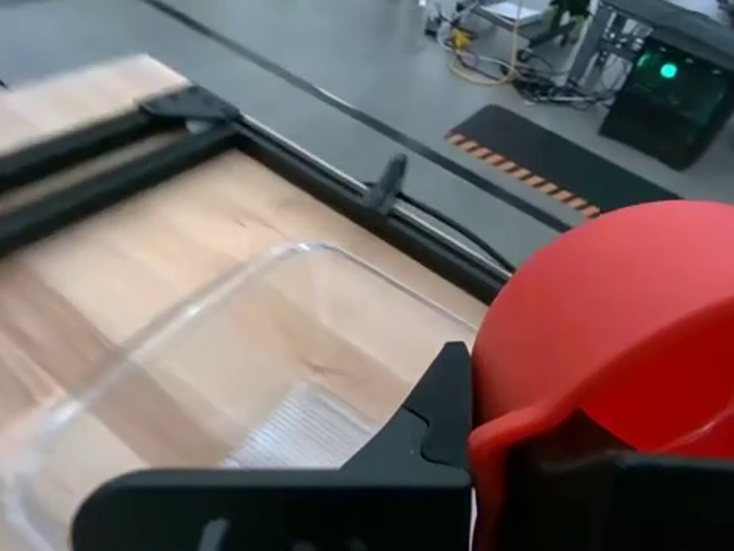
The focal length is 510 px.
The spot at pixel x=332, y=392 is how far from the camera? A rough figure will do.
Roughly 12in.
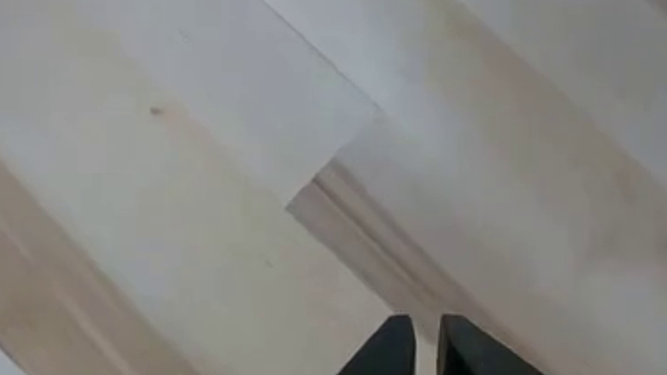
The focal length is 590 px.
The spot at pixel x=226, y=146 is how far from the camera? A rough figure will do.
Roughly 7in.
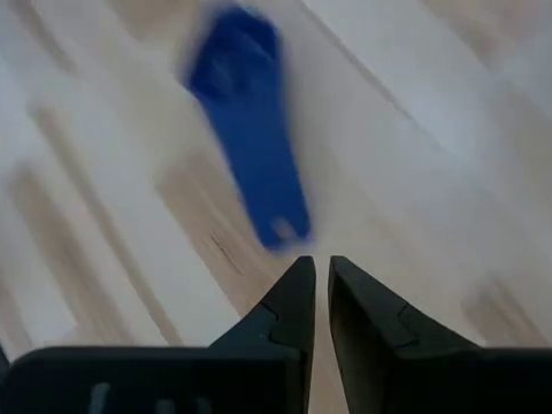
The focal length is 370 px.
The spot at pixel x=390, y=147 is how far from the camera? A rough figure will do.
Roughly 7in.
